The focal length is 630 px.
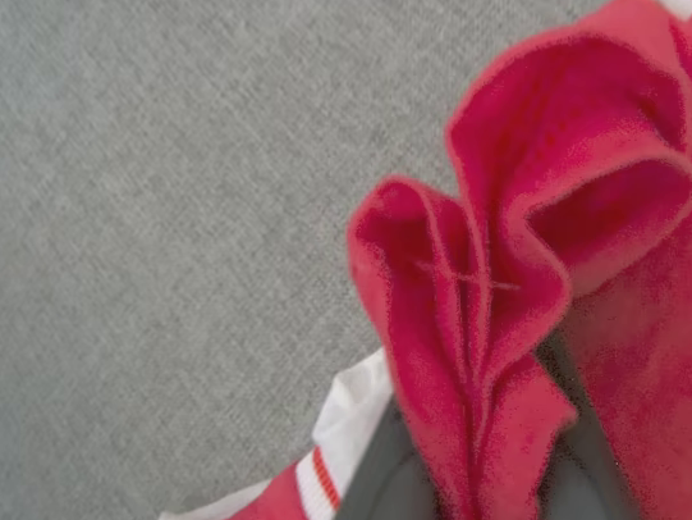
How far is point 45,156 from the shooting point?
0.169 m

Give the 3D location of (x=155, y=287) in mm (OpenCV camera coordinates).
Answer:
(-41, 6, 151)

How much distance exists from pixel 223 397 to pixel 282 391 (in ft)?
0.048

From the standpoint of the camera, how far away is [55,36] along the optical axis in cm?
16.8

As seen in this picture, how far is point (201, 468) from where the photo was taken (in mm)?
145

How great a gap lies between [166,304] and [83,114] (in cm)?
5.2

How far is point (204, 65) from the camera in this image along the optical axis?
14.6 centimetres

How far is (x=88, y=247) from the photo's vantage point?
0.528 feet

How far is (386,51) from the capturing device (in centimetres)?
12.7

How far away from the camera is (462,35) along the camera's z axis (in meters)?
0.120

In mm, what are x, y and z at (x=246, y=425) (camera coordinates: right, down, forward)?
(-20, 34, 139)

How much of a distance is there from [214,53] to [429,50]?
51 millimetres

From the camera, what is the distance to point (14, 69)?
0.175 meters

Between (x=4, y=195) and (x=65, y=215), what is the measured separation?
0.076ft

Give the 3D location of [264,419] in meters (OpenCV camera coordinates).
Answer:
(-0.016, 0.032, 0.137)

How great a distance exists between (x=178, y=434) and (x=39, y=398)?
0.143ft

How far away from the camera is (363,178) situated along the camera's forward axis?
0.418 feet

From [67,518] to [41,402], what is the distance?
0.090 feet
